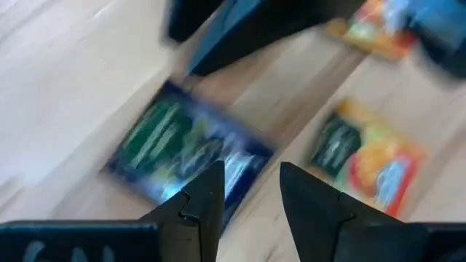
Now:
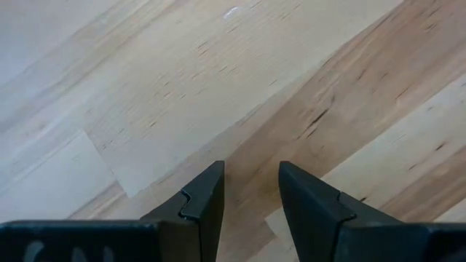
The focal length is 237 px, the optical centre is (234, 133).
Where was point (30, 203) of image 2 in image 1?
out of view
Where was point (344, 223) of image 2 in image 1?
on the gripper
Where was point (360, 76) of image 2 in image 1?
hidden
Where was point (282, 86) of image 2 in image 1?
[160, 73]
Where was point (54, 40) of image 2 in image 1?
out of view
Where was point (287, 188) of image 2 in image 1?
on the gripper
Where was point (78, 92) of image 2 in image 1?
out of view
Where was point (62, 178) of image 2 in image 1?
out of view
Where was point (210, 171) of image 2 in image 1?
on the gripper
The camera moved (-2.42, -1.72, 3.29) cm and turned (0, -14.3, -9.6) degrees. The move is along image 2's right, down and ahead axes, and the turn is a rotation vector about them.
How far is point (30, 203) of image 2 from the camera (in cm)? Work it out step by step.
Match in image 1: out of view, so can't triangulate
Estimated depth ≈ 11.3 cm
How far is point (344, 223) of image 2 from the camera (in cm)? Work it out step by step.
Match in image 1: it moves with the camera, so can't triangulate
Estimated depth ≈ 5.8 cm
